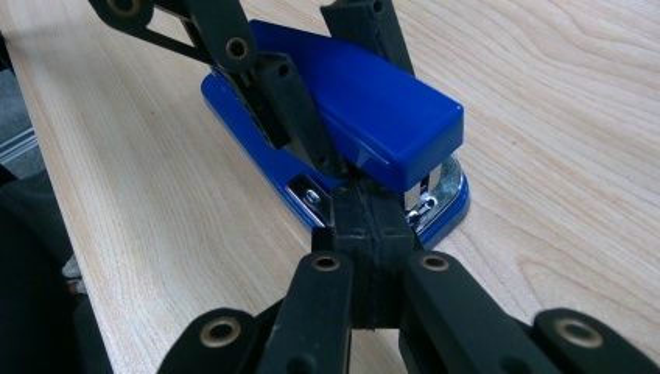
The camera is separated from the spot at pixel (371, 256) by 7 cm.
The spot at pixel (626, 268) sits 11 cm from the camera.
Going straight from the glossy blue plastic stapler at pixel (351, 117) to the spot at pixel (140, 284) covers 11 cm.
Of the glossy blue plastic stapler at pixel (351, 117) and the spot at pixel (103, 123), the one nearer the lens is the glossy blue plastic stapler at pixel (351, 117).
The depth of the spot at pixel (475, 179) is 13 cm.
Straight-line distance, the spot at pixel (626, 268) to the spot at pixel (103, 123): 24 cm.
